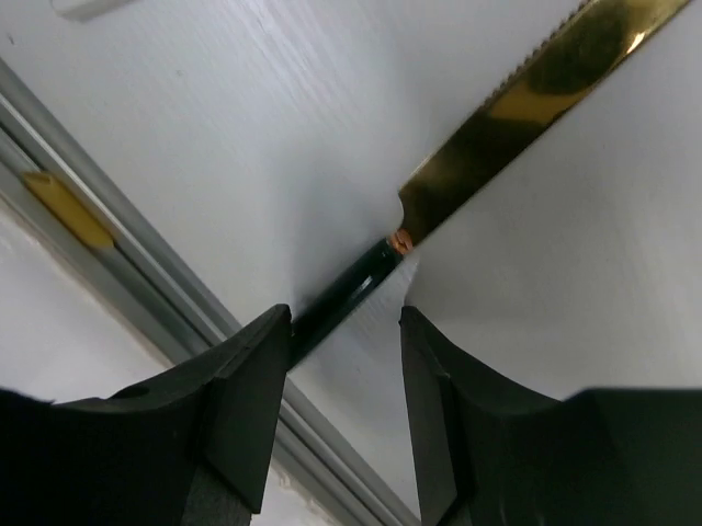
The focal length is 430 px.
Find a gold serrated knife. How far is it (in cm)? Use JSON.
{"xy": [606, 30], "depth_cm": 9.1}
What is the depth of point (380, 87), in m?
0.110
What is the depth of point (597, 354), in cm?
13.8
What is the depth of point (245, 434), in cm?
9.4
